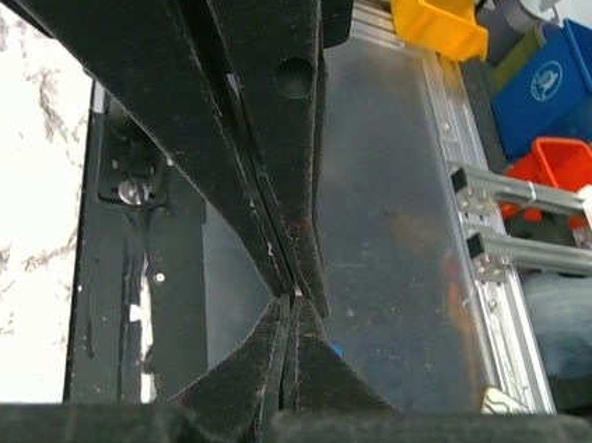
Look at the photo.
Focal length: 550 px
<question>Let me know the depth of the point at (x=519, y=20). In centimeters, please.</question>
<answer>247.4</answer>
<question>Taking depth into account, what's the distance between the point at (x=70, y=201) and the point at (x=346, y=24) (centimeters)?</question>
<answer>46.0</answer>
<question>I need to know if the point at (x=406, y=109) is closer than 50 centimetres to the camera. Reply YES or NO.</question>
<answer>NO</answer>
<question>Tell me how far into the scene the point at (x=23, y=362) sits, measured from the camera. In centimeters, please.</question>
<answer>46.3</answer>
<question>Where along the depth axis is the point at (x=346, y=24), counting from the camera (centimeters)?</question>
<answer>15.7</answer>
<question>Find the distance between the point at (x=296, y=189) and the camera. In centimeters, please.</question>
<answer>12.7</answer>
